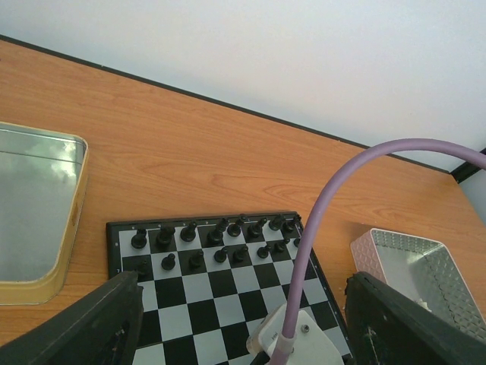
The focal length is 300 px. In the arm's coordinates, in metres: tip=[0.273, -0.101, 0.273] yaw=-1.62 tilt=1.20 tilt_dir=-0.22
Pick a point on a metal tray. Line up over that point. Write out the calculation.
Metal tray: pixel (42, 179)
Going straight down, the gripper lands: below the picture
Error right in the picture ≈ -0.163 m
Error up in the picture ≈ 0.207 m
Picture right, in the arm's axes = (cos(yaw), sin(yaw)) = (cos(-1.62), sin(-1.62)) = (-0.049, -0.999)
Picture up, in the arm's axes = (-sin(yaw), cos(yaw)) = (0.999, -0.049)
Move = error right * picture right + error up * picture up = -0.163 * (-0.049, -0.999) + 0.207 * (0.999, -0.049) = (0.215, 0.153) m
New position = tip + move = (0.273, -0.101) + (0.215, 0.153) = (0.488, 0.052) m
Distance to move = sqrt(0.215^2 + 0.153^2) = 0.264 m
Lined up before moving (within 0.02 m)? 0.264 >= 0.02, so no
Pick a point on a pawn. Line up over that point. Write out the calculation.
Pawn: pixel (168, 264)
Going straight down, the gripper lands: below the picture
Error right in the picture ≈ 0.004 m
Error up in the picture ≈ 0.119 m
Picture right, in the arm's axes = (cos(yaw), sin(yaw)) = (cos(-1.62), sin(-1.62)) = (-0.049, -0.999)
Picture up, in the arm's axes = (-sin(yaw), cos(yaw)) = (0.999, -0.049)
Move = error right * picture right + error up * picture up = 0.004 * (-0.049, -0.999) + 0.119 * (0.999, -0.049) = (0.119, -0.010) m
New position = tip + move = (0.273, -0.101) + (0.119, -0.010) = (0.392, -0.111) m
Distance to move = sqrt(0.119^2 + (-0.010)^2) = 0.119 m
Lined up before moving (within 0.02 m)? 0.119 >= 0.02, so no
